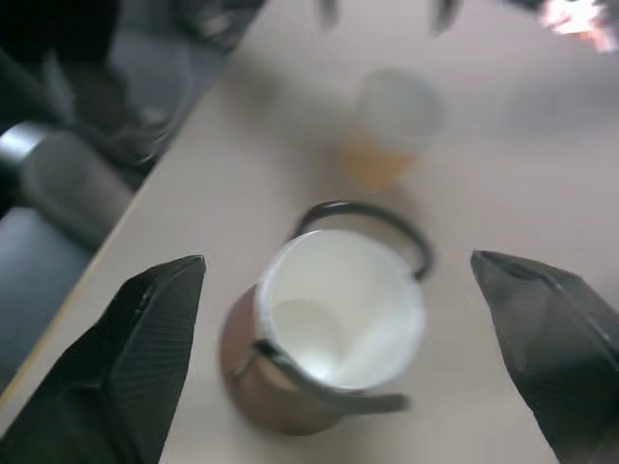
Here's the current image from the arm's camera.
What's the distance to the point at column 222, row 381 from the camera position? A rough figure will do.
about 9 in
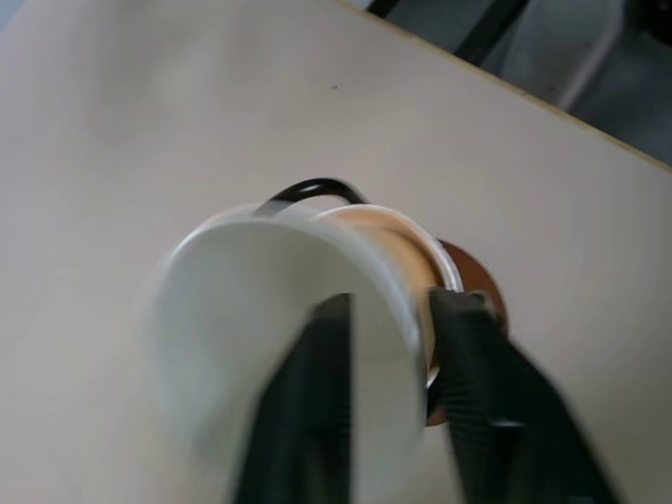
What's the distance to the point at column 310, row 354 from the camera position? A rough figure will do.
about 3 in
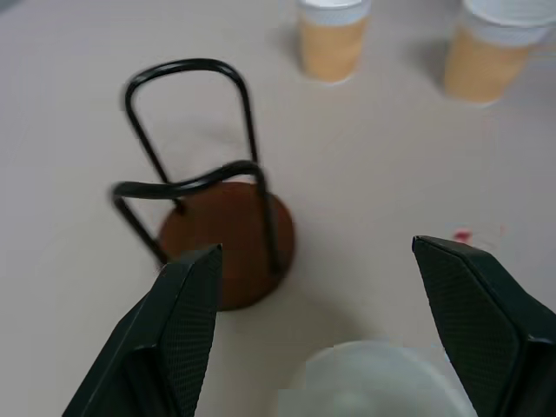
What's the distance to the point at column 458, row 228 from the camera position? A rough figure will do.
about 10 in
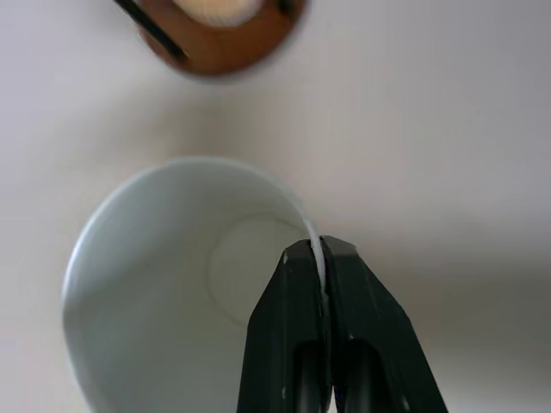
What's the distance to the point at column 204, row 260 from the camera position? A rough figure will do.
about 6 in
